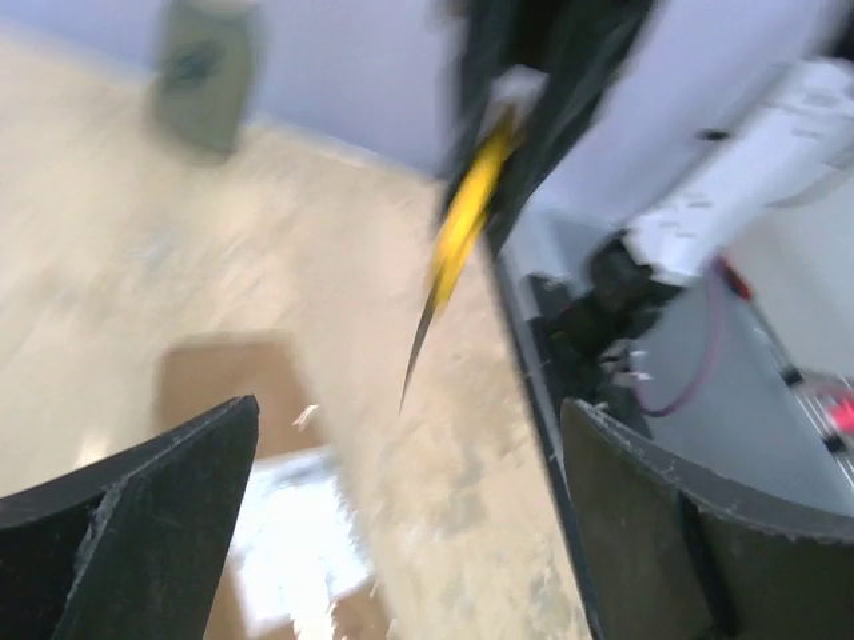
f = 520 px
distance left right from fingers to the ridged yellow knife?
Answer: 1.6 cm right or so.
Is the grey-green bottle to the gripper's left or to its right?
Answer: Left for the grey-green bottle.
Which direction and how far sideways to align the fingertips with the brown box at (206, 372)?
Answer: Maybe 12.0 cm left.
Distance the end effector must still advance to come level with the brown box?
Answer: Approximately 9.4 cm.
